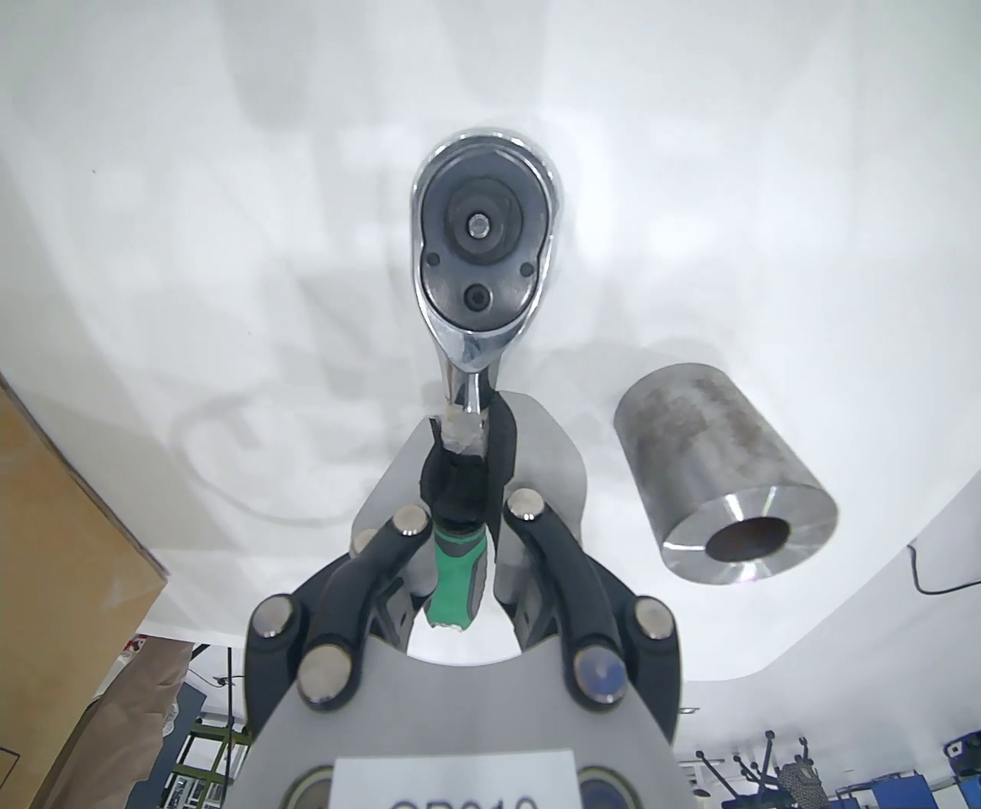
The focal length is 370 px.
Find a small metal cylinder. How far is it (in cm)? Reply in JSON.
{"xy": [733, 506], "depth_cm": 7.8}
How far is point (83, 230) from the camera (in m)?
0.096
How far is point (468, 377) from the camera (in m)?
0.103
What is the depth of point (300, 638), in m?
0.065
